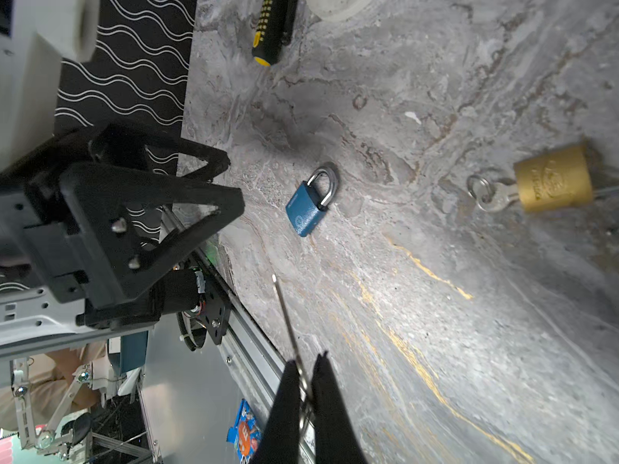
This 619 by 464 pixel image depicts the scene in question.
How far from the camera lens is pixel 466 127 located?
0.499ft

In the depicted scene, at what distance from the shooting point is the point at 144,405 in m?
0.741

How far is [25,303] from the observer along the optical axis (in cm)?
29.4

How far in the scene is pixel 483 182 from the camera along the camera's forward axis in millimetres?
137

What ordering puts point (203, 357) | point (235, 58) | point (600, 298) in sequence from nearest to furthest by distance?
point (600, 298), point (235, 58), point (203, 357)

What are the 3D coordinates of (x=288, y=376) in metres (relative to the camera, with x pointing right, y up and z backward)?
(-0.007, -0.042, -0.083)

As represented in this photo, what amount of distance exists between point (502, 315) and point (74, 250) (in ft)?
0.700

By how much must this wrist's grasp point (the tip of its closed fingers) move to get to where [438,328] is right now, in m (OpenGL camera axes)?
(0.083, -0.008, -0.069)

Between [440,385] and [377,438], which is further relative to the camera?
[377,438]

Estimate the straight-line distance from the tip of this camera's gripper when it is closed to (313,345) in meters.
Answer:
0.161

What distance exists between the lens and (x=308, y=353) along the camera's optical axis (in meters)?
0.253

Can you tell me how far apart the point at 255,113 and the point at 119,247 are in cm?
25.2

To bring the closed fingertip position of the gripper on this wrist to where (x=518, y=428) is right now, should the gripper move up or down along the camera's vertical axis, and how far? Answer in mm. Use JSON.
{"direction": "down", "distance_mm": 46}

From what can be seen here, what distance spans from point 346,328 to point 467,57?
0.640 feet

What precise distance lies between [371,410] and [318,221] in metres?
0.147

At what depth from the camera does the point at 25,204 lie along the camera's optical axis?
10.7cm

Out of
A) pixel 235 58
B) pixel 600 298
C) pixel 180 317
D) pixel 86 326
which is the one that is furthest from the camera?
pixel 180 317

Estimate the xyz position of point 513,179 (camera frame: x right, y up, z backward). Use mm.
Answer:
(107, 26, -137)

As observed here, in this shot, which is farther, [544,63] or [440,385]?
[440,385]

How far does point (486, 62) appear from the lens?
0.474 ft

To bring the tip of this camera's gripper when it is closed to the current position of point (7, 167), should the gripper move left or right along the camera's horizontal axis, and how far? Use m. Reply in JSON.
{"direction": "left", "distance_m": 0.139}

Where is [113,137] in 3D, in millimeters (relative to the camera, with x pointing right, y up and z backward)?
(-139, 63, -181)

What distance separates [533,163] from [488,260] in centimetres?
5.0

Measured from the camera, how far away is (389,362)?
0.624 ft

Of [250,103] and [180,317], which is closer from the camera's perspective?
[250,103]

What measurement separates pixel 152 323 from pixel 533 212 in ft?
1.427

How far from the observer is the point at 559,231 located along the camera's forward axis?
124 mm
